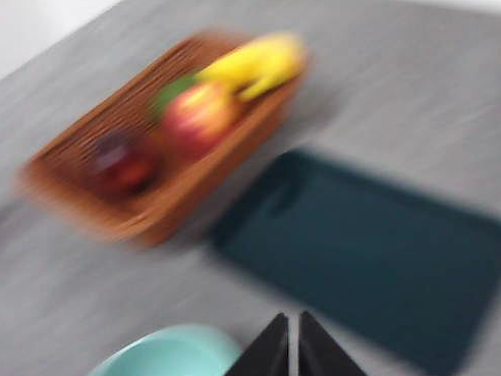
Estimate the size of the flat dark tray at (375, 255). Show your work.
Actual size ≈ 26.3 cm
Opposite edges: (244, 192), (490, 310)
Size in pixels = sqrt((490 - 244)^2 + (310 - 192)^2) = 273 px
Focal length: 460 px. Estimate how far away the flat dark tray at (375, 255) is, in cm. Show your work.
Depth = focal length * actual size / size in pixels = 460 * 26.3 / 273 = 44.3 cm
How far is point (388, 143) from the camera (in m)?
0.513
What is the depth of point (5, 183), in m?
0.569
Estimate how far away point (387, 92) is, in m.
0.573
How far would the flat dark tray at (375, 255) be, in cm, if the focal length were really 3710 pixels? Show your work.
Depth = focal length * actual size / size in pixels = 3710 * 26.3 / 273 = 357.4 cm
